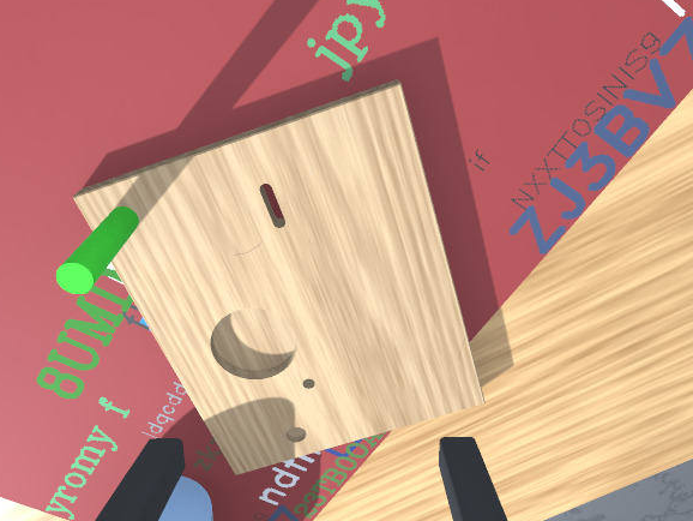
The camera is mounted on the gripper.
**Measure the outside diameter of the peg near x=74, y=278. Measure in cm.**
1 cm

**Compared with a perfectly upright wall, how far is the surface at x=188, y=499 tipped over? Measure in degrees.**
0°

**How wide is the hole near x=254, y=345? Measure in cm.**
3 cm

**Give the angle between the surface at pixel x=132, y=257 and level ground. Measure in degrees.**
0°

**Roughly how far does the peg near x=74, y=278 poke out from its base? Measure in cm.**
4 cm

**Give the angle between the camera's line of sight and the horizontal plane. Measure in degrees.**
63°

